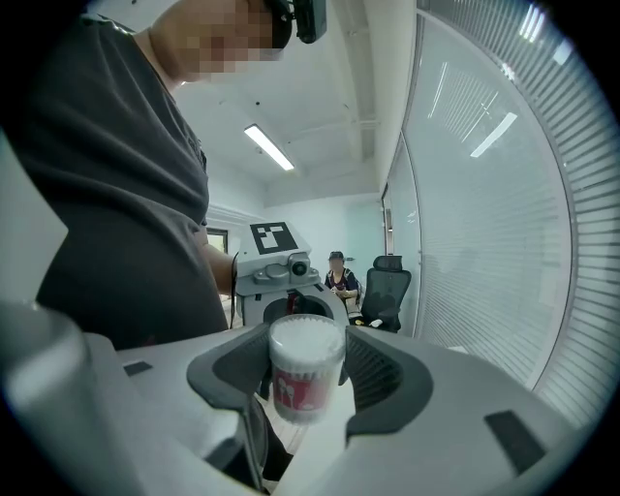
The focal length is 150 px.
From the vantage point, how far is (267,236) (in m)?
0.179

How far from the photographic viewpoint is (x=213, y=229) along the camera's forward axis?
2863 mm

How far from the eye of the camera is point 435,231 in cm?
81.0

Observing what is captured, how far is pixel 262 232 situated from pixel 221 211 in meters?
2.877

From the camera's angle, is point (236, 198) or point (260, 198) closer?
point (236, 198)

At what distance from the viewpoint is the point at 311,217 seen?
3.519m

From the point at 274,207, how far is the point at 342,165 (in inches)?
82.86

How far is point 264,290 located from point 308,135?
322.7 centimetres

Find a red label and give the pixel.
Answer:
(302, 385)

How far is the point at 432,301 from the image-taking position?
0.830 meters

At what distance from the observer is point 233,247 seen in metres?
3.301

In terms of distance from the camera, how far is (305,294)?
166 millimetres

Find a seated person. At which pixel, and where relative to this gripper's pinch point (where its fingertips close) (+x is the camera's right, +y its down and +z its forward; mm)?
(337, 275), offset (327, 214, 1588)

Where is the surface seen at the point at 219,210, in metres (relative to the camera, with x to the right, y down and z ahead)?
(-1.665, -0.776, 2.383)

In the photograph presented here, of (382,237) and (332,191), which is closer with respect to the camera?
(382,237)

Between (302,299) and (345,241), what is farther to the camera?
(345,241)

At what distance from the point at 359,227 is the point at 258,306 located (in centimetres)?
326.5

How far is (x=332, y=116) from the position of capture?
195.3 centimetres

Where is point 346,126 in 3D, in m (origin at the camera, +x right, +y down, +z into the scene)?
(0.587, -2.070, 1.924)
